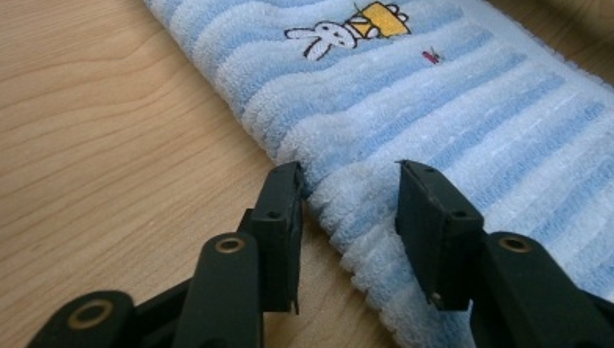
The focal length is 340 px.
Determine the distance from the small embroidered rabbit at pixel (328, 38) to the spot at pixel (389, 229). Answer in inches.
3.0 in
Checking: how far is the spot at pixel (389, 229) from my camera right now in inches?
3.6 in
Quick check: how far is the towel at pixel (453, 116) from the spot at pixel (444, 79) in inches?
0.8 in
